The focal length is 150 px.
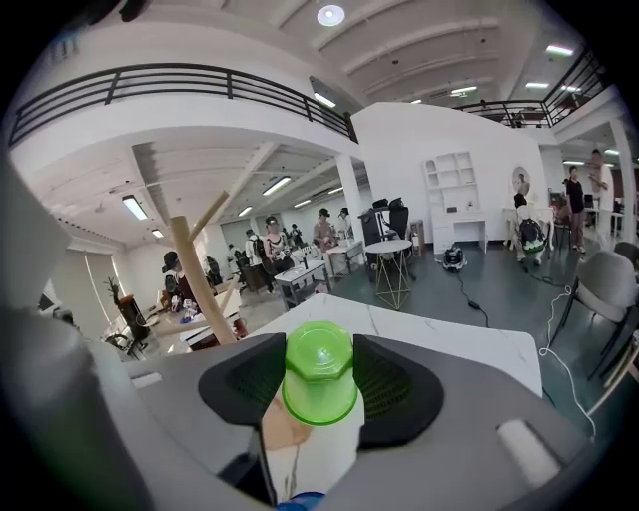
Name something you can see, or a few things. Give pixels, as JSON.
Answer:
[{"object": "green cup", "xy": [319, 373]}]

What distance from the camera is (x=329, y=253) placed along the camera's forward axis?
2.869 meters

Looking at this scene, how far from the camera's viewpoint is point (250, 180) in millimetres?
3238

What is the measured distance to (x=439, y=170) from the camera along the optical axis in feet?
7.280

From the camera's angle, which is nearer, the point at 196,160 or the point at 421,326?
the point at 421,326

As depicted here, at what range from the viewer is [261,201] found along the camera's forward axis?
15.366ft

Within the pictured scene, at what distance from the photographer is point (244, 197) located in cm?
416.0

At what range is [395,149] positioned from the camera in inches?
105.30

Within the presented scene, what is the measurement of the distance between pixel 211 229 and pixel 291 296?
4325 mm

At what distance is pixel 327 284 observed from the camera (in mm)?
2359

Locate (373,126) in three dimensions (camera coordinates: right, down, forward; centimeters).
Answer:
(126.8, -312.2, 274.5)

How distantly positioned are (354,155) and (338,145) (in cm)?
59.7

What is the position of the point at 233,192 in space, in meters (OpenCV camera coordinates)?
(-2.181, -1.691, 3.313)

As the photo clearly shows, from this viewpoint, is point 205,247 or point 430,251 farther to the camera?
point 205,247

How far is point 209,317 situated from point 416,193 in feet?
12.175

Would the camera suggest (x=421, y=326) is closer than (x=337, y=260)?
Yes

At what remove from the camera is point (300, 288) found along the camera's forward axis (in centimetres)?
219.7

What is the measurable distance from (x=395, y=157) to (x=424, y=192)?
1000mm
